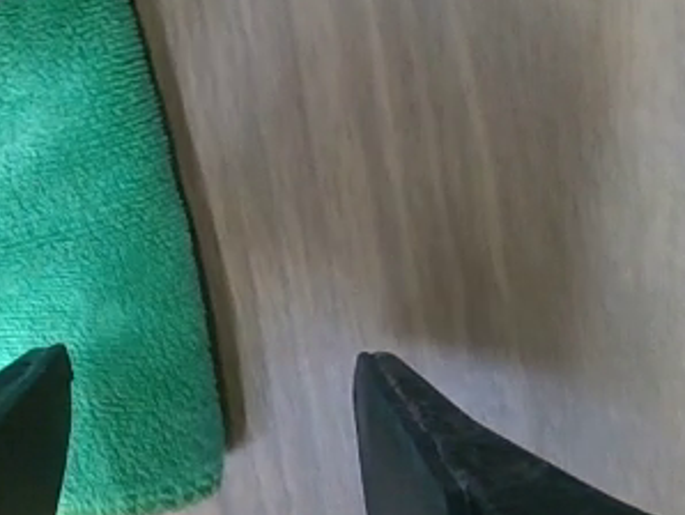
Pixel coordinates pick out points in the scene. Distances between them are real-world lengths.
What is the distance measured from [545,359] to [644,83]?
1.88 inches

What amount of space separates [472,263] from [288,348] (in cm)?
3.9

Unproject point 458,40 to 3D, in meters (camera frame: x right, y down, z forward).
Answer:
(0.018, -0.034, 0.143)

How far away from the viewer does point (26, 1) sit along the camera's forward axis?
0.493 ft

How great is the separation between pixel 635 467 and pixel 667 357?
0.021m

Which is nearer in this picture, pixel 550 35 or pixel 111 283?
pixel 550 35

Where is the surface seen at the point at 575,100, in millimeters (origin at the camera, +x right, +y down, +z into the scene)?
(35, -24, 141)

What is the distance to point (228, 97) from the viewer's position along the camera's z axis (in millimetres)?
156

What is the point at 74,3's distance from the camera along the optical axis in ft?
0.494

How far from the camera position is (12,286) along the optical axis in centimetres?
16.7

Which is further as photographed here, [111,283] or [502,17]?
[111,283]

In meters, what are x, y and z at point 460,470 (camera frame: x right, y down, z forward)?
(0.012, 0.022, 0.094)

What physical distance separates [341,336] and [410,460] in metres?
0.060

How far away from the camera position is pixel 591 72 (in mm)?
140

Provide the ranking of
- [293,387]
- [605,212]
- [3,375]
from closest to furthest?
[3,375]
[605,212]
[293,387]

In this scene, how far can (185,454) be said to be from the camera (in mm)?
168

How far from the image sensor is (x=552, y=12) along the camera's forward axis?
13.8 cm

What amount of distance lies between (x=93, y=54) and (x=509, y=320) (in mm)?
85

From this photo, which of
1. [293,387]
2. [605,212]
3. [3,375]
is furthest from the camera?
[293,387]

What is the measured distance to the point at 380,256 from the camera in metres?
0.158

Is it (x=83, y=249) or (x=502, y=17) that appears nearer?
(x=502, y=17)

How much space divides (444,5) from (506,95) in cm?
1.7

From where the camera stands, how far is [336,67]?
0.150m
